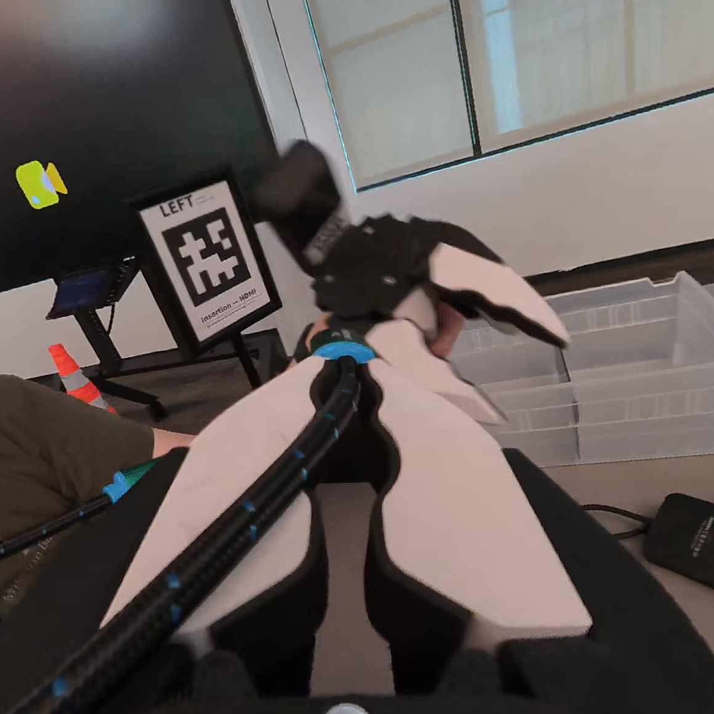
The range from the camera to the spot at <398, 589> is 6.7 cm.
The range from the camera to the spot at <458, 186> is 285.3 cm.
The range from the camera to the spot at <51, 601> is 6.5 cm.
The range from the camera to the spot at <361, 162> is 294.9 cm.
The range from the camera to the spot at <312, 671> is 36.0 cm.
